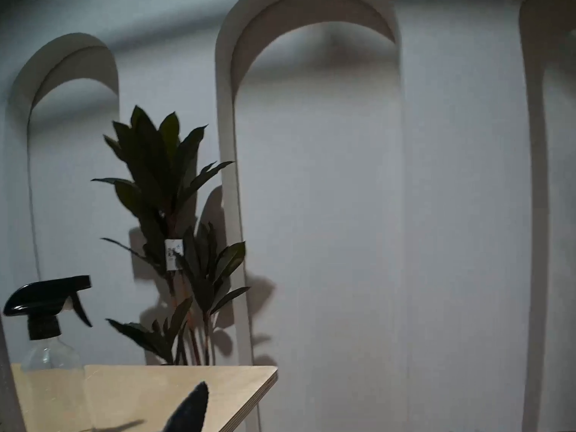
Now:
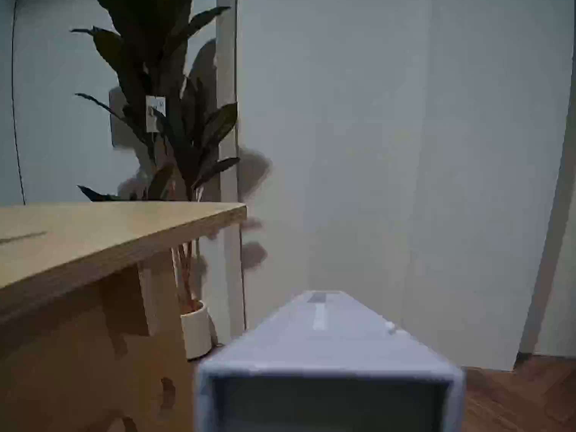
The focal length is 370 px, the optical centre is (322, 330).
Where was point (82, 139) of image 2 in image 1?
[102, 270]
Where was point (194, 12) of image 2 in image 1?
[202, 164]
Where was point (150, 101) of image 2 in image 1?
[169, 243]
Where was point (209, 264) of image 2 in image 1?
hidden
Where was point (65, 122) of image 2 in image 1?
[85, 254]
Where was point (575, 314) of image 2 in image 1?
[569, 391]
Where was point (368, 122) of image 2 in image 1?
[358, 245]
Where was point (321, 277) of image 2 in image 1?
[328, 381]
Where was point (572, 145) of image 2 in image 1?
[540, 241]
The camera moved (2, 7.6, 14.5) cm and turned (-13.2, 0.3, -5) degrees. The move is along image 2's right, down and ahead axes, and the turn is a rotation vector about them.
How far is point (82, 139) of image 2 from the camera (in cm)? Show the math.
In image 1: (102, 270)
Lens distortion: too large to triangulate
Depth by eye ≈ 164.2 cm
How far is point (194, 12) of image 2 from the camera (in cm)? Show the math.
In image 1: (202, 164)
Lens distortion: too large to triangulate
Depth by eye ≈ 120.1 cm
